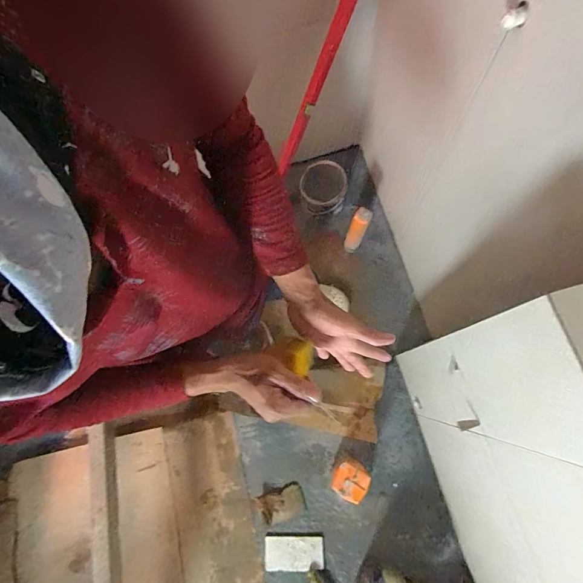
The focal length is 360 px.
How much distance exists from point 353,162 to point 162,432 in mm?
1284

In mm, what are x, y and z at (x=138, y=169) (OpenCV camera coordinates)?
(-95, -75, 224)

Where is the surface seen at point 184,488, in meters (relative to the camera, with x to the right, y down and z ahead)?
(-0.378, 0.693, 1.277)

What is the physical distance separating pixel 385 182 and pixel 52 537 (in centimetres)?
176.7

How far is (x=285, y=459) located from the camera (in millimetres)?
1255

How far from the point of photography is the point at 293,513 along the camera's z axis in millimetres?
1225

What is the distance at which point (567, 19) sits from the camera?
743mm

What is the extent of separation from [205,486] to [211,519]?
109 mm

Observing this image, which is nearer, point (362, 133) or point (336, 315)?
point (336, 315)

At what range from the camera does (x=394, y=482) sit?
123.0 cm

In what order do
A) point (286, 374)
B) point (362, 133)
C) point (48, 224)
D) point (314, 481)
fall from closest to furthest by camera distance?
1. point (48, 224)
2. point (286, 374)
3. point (314, 481)
4. point (362, 133)

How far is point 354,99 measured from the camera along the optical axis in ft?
4.47

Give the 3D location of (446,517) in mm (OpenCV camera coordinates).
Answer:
(501, 731, 1172)

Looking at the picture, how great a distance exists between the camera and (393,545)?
3.879ft

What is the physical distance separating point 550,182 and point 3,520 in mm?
2033

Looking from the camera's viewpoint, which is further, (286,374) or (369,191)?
(369,191)

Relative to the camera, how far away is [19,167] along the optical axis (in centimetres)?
14.5

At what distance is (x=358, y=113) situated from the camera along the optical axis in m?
1.39

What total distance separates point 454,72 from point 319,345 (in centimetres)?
97.4

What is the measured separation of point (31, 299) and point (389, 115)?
1.38 meters

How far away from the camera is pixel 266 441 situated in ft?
4.18

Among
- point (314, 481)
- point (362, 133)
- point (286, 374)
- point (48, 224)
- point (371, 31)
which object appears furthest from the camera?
point (362, 133)

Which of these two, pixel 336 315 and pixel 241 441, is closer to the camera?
pixel 336 315
